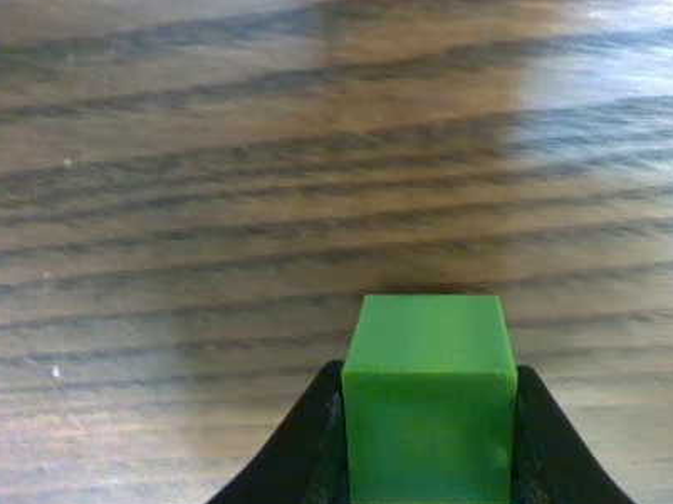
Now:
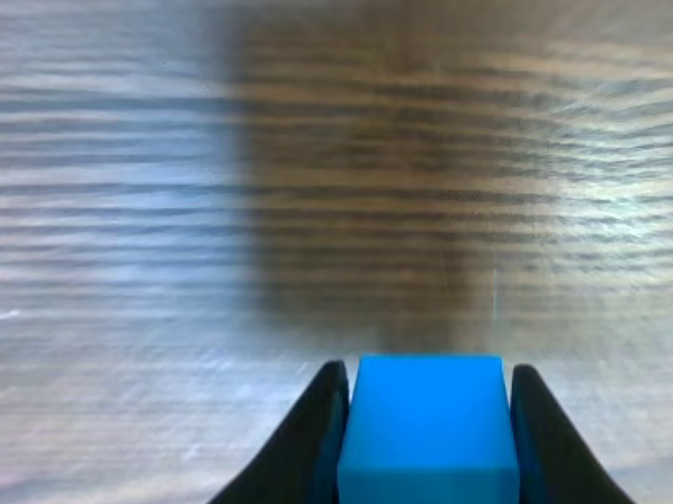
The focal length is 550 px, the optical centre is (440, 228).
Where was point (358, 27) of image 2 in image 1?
out of view
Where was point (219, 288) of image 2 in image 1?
out of view
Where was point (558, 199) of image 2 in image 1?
out of view
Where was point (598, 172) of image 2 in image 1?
out of view
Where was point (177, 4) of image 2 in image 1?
out of view
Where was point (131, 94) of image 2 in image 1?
out of view
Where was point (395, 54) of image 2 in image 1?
out of view
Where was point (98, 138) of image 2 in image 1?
out of view
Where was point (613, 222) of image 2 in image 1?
out of view
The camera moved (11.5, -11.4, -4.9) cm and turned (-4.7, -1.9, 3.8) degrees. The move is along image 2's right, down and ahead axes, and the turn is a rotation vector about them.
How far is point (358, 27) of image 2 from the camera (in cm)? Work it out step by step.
In image 1: out of view, so can't triangulate
Estimated depth ≈ 9.3 cm
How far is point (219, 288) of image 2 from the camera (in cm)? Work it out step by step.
In image 1: out of view, so can't triangulate
Estimated depth ≈ 11.3 cm
